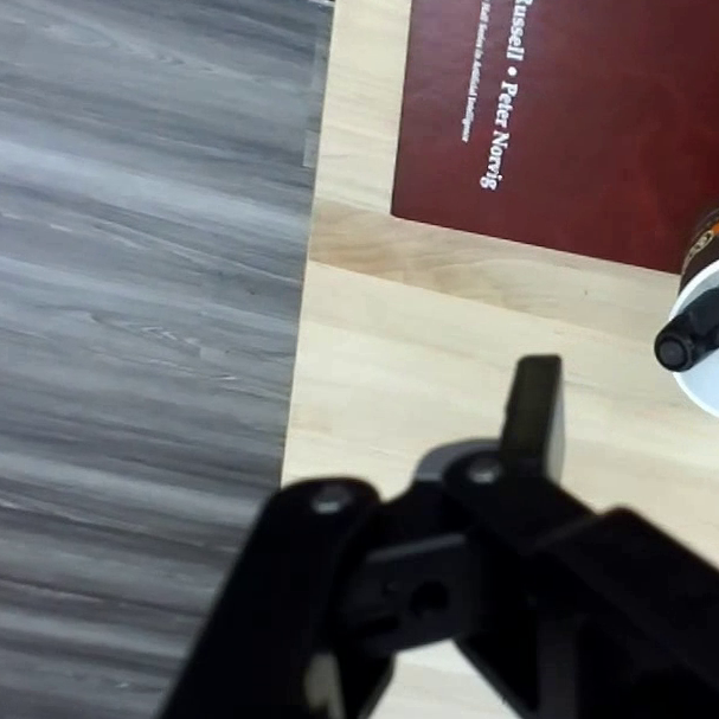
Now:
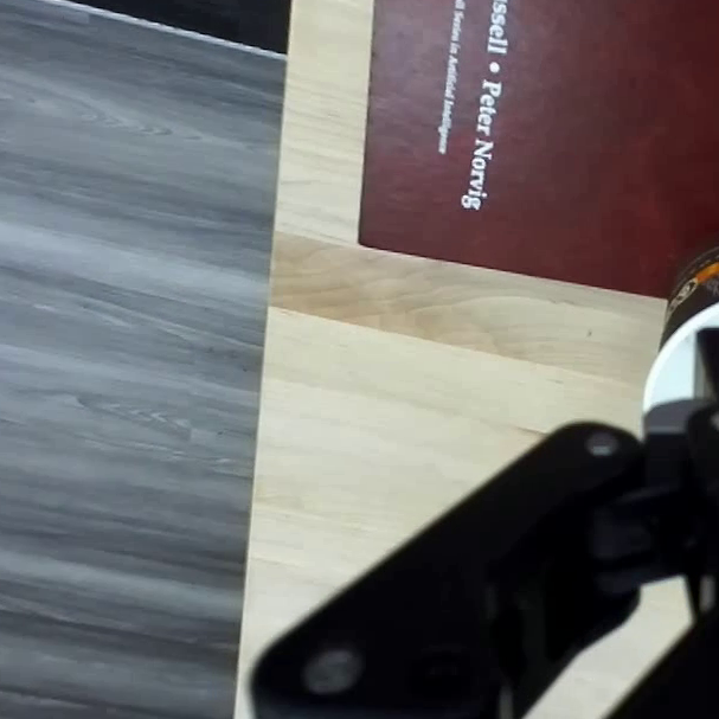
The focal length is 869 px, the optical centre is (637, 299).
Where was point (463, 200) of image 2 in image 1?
[482, 181]
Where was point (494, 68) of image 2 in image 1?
[512, 72]
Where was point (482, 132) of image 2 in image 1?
[500, 124]
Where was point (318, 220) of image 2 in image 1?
[352, 189]
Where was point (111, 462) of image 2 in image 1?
[125, 376]
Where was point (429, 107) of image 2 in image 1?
[455, 103]
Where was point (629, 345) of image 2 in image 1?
[619, 303]
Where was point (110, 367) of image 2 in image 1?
[123, 287]
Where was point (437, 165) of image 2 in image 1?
[460, 151]
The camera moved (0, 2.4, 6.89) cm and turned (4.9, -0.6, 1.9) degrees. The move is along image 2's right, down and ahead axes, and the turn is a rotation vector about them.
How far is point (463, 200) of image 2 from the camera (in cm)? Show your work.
Same point in image 1: (482, 181)
Lens distortion: small
Without the rotation = (482, 181) rotated by (-4.9, 0.6, -1.9) degrees = (490, 261)
Shift in y = 261 - 200 = 61 px
Pixels from centre = 261 - 299 = -38 px
Depth = (focal length * move down - pixels from centre * move ahead) / shift = (869 * 2.4 - (-38) * 6.89) / 61 = (2085.6 - (-261.82)) / 61 = 2347.42 / 61 = 38.5 cm
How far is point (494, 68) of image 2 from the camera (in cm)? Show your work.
Same point in image 1: (512, 72)
Lens distortion: small
Without the rotation = (512, 72) rotated by (-4.9, 0.6, -1.9) degrees = (517, 154)
Shift in y = 154 - 68 = 86 px
Pixels from centre = 154 - 299 = -145 px
Depth = (focal length * move down - pixels from centre * move ahead) / shift = (869 * 2.4 - (-145) * 6.89) / 86 = (2085.6 - (-999.05)) / 86 = 3084.65 / 86 = 35.9 cm
